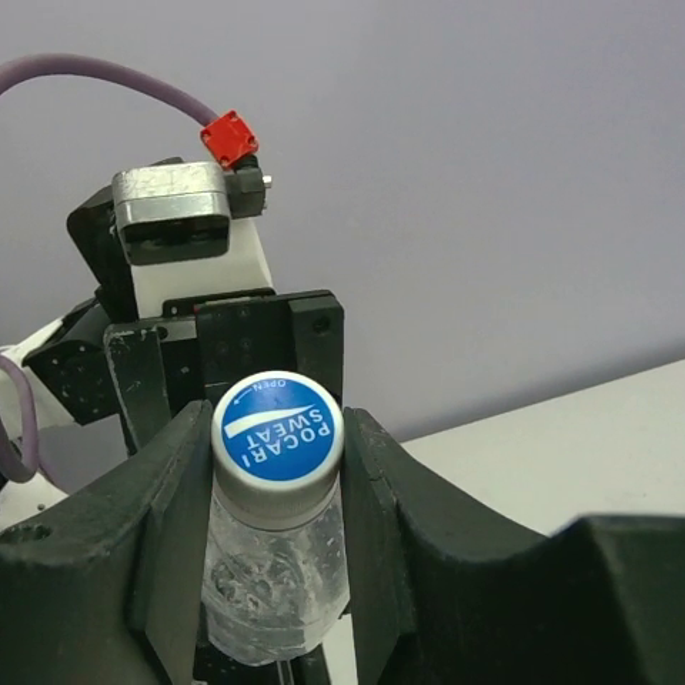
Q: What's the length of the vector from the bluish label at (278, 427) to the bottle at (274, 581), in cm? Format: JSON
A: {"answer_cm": 4.9}
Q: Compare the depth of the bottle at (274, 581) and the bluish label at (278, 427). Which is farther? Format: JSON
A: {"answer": "bottle"}
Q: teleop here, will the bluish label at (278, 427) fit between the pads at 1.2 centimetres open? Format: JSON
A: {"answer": false}
